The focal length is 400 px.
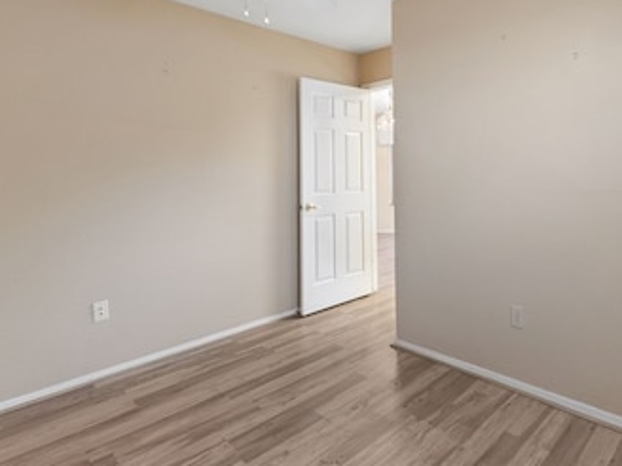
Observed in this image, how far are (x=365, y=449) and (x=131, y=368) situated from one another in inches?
69.3

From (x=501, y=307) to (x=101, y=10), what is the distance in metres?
3.05

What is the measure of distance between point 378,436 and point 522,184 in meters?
1.50

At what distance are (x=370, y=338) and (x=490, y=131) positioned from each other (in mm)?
1763

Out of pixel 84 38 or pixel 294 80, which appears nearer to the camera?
pixel 84 38

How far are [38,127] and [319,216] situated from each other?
6.50ft

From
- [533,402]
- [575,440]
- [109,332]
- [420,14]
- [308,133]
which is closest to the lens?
[575,440]

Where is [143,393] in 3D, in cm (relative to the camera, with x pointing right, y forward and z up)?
(-89, 265, -91)

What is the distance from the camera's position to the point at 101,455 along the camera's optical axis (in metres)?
2.12

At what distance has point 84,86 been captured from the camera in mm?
2692

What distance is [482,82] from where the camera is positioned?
2.15 metres

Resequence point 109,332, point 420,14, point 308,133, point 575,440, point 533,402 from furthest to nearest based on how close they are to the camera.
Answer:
point 308,133
point 109,332
point 420,14
point 533,402
point 575,440

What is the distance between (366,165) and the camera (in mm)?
3887

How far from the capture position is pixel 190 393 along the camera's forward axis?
257 cm

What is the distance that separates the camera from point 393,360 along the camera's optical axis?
268 centimetres

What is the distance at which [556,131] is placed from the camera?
1.84 m

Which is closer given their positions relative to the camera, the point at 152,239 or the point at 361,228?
the point at 152,239

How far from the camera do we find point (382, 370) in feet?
8.43

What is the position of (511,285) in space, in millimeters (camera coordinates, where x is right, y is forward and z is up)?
(1196, 2153, -299)

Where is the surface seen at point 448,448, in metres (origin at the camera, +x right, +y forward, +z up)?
(0.66, 1.80, -0.97)

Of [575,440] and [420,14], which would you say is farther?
[420,14]

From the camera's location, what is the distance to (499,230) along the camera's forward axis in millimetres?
2177

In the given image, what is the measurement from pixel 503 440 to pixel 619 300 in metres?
0.87
